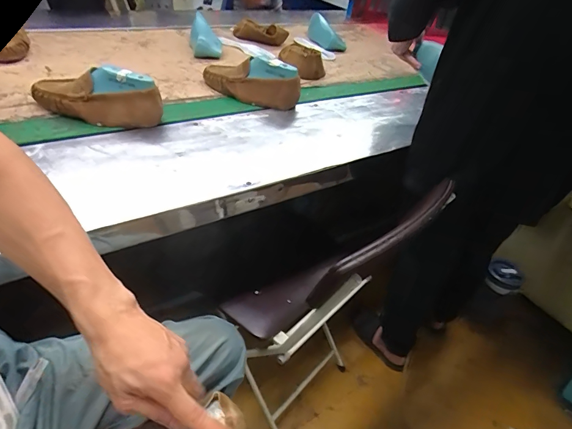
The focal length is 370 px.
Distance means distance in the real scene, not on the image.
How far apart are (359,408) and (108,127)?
1.044 meters

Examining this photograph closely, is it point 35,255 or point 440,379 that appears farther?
point 440,379

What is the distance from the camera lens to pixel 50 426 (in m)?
0.432

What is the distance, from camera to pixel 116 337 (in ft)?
1.179

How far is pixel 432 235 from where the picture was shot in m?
1.082

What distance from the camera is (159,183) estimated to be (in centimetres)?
67.3

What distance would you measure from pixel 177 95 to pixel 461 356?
50.49 inches

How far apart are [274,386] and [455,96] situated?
2.959ft

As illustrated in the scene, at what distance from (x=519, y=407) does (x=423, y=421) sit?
1.155ft

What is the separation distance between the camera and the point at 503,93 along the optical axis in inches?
23.20

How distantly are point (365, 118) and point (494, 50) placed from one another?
501 mm

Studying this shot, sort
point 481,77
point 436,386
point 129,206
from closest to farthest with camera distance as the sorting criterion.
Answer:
1. point 481,77
2. point 129,206
3. point 436,386

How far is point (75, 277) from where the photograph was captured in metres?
0.371

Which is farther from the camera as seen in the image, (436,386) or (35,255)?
(436,386)

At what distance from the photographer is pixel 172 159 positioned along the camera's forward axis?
2.377 ft

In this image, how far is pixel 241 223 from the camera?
133.6 centimetres

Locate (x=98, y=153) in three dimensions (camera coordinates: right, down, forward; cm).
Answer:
(-35.9, -11.6, 70.2)

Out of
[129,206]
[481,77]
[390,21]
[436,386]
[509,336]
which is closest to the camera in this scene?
[481,77]

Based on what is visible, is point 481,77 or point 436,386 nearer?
point 481,77

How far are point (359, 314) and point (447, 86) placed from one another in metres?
0.831

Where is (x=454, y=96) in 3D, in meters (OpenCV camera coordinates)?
(0.317, -0.222, 0.689)

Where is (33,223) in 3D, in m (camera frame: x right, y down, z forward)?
(-0.253, 0.010, 0.368)

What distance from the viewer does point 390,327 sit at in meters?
1.238
